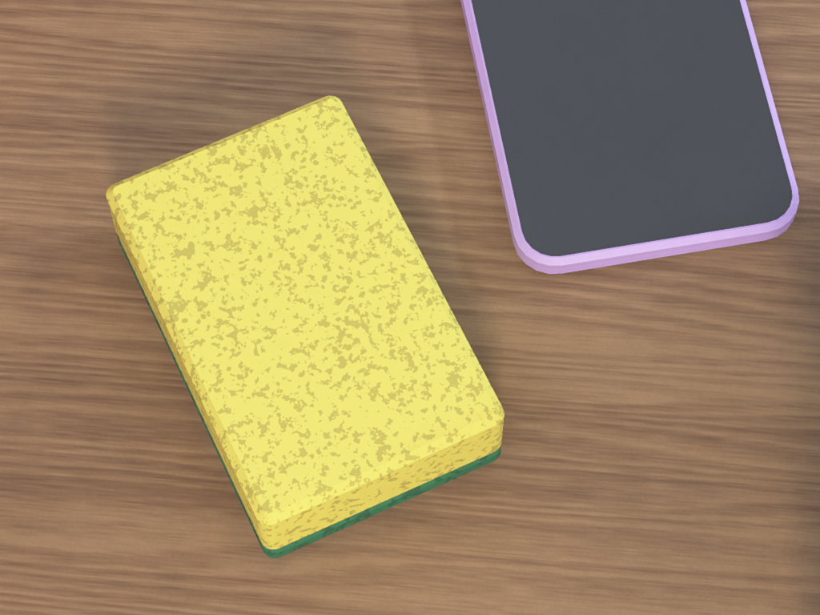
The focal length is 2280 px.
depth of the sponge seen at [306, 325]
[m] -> Depth: 0.560 m.
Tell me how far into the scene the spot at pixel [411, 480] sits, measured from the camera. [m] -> Roughly 0.559 m from the viewpoint.
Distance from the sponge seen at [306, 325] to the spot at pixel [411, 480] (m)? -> They're about 0.046 m apart.
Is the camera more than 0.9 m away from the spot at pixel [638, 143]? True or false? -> false
